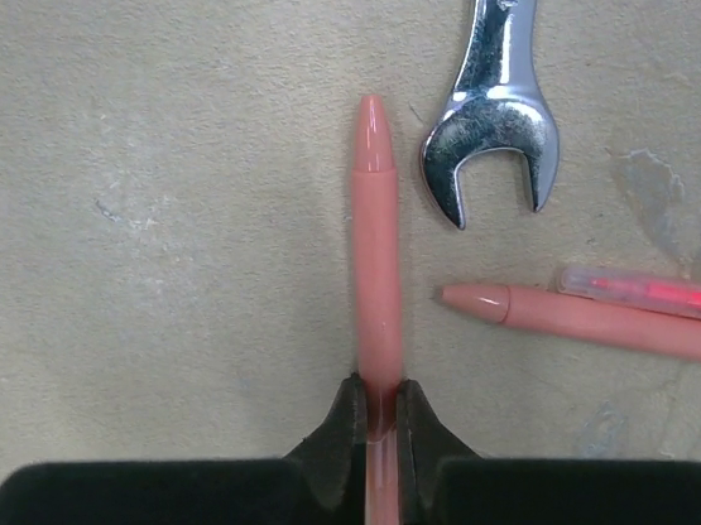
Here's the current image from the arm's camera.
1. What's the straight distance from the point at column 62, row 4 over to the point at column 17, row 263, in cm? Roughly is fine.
About 6 cm.
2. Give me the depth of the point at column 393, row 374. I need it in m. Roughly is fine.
About 0.15 m.
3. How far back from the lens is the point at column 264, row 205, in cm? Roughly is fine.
About 14 cm.
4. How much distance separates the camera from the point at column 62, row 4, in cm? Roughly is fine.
About 12 cm.
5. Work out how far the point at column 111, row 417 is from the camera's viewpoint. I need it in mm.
About 157 mm.
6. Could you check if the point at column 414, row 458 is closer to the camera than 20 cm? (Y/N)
Y.
